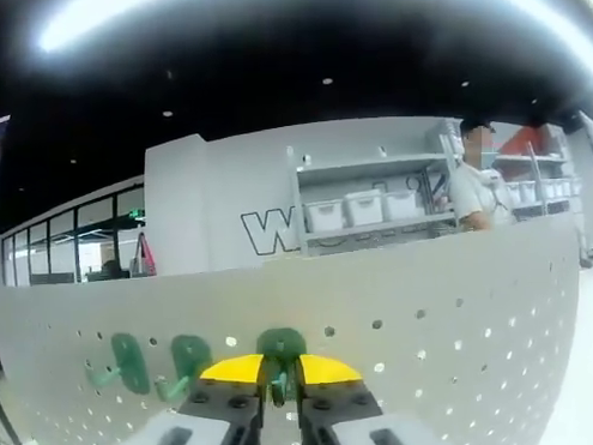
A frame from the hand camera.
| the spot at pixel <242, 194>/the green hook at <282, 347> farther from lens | The spot at pixel <242, 194> |
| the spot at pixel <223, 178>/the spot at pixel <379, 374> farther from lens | The spot at pixel <223, 178> |
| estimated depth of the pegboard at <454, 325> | 0.1 m |
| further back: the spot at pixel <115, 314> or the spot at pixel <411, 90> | The spot at pixel <411, 90> |
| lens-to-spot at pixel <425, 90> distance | 2.4 m |
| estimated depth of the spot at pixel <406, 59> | 1.9 m |
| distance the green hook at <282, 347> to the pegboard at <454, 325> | 0.1 m |
